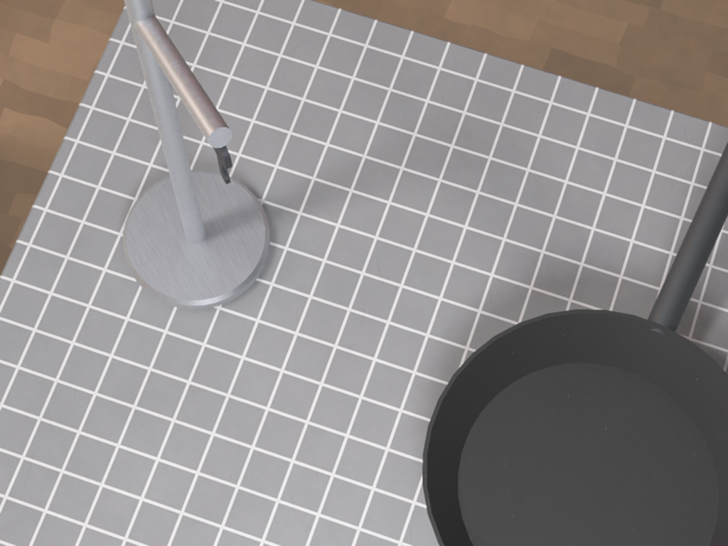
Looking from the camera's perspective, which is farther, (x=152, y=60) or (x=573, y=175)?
(x=573, y=175)

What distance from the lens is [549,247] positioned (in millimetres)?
1220

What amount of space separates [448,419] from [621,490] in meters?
0.13

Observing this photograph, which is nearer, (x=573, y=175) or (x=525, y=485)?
(x=525, y=485)

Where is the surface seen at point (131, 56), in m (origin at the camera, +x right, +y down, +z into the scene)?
(-0.184, -0.171, 1.278)

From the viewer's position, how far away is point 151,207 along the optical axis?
1216 millimetres

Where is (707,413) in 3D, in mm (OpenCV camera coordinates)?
(246, 101, 1157)

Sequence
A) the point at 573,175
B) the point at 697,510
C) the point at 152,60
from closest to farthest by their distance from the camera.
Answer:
the point at 152,60, the point at 697,510, the point at 573,175

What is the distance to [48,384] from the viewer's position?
1180 millimetres

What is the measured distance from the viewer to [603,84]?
6.400 ft

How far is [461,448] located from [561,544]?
0.320 ft

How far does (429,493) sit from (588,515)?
12.0cm

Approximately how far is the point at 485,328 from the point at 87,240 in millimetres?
308

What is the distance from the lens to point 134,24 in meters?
0.90

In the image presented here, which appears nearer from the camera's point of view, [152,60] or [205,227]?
[152,60]

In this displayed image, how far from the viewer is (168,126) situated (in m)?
1.02

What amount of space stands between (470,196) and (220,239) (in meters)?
0.19

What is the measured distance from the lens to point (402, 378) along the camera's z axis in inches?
46.56

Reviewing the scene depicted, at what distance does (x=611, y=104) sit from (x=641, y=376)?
8.84 inches

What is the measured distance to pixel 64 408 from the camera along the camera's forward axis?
1.17m

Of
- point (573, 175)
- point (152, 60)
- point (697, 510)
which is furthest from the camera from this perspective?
point (573, 175)

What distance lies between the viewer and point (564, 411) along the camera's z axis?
3.837ft

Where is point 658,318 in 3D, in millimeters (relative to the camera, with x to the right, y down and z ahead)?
(210, 32, 1153)
